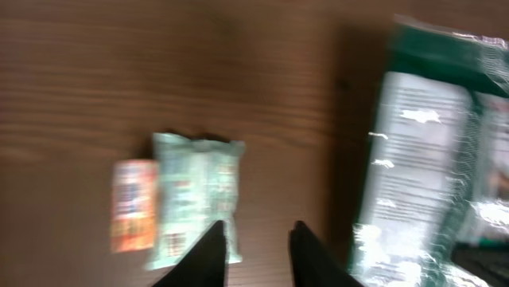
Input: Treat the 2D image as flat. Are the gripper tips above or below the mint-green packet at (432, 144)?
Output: Below.
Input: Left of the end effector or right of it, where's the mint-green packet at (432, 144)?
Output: Right.
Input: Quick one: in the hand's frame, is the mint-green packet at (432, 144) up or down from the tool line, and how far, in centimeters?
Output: 2.3 cm down.
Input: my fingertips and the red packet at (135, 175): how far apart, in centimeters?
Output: 15.8 cm.
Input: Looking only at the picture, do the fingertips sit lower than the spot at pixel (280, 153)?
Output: Yes.
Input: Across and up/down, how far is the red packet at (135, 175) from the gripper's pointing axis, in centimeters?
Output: 10.1 cm left, then 4.7 cm down.
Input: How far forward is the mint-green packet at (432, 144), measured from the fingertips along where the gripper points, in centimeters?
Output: 12.2 cm.
